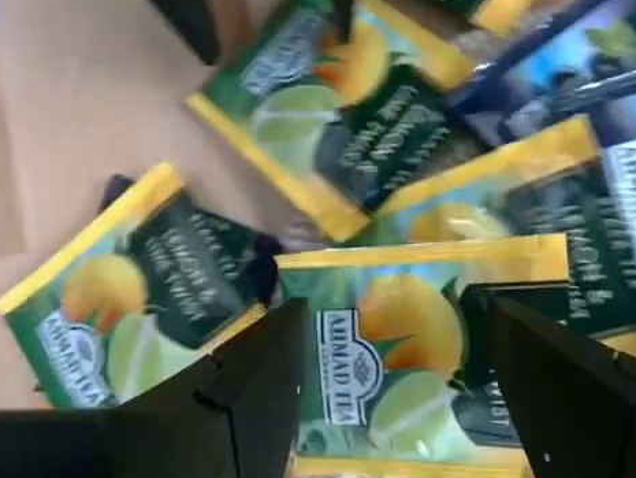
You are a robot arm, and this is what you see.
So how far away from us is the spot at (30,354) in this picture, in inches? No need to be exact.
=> It's roughly 6 in from the lens.
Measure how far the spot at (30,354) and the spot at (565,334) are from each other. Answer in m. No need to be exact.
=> Around 0.15 m.
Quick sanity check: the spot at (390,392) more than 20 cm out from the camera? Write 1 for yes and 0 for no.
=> 0
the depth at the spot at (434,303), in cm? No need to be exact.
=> Estimated at 11 cm.
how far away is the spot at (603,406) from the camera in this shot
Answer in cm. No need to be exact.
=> Depth: 6 cm.
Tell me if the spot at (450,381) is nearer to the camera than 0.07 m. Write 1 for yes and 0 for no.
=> 0
